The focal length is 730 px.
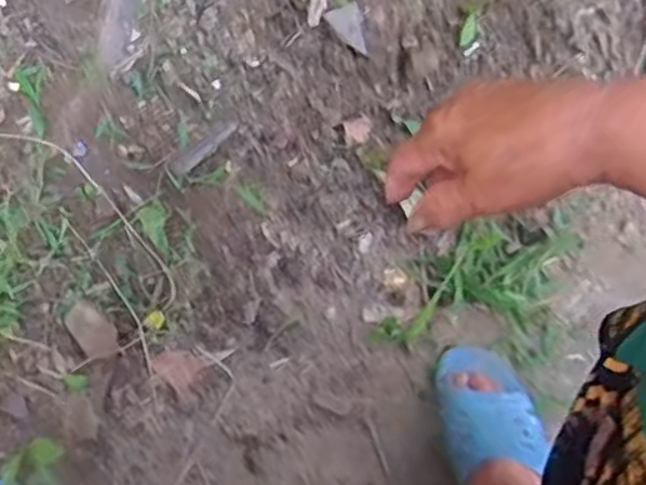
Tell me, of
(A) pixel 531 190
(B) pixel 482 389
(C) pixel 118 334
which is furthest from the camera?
(B) pixel 482 389

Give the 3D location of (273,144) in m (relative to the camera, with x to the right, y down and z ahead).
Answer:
(-0.051, -0.097, 0.719)

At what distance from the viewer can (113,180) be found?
664 mm

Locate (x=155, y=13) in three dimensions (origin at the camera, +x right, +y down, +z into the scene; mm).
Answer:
(-162, -223, 680)

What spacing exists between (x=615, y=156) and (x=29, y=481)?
1.729 ft

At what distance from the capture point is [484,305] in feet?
2.511

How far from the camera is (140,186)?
0.669m

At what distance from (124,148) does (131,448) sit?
278 millimetres

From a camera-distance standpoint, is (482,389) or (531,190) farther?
(482,389)

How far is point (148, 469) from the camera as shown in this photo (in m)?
0.658

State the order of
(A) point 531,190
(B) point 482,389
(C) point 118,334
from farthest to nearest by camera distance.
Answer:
(B) point 482,389 > (C) point 118,334 > (A) point 531,190

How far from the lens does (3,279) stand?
0.585m

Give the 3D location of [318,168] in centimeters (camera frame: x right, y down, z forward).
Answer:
(-0.7, -7.6, 74.1)

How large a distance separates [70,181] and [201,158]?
0.410ft

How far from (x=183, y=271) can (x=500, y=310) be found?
0.317m

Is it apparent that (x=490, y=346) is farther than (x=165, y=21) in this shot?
Yes

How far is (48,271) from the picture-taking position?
24.41 inches

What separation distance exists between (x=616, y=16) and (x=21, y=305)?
73.0 centimetres

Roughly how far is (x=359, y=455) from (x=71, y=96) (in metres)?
0.433

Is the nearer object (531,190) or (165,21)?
(531,190)

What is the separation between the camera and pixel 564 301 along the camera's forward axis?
79.8cm

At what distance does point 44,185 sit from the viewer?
637 mm

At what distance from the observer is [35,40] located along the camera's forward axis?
65.9 centimetres
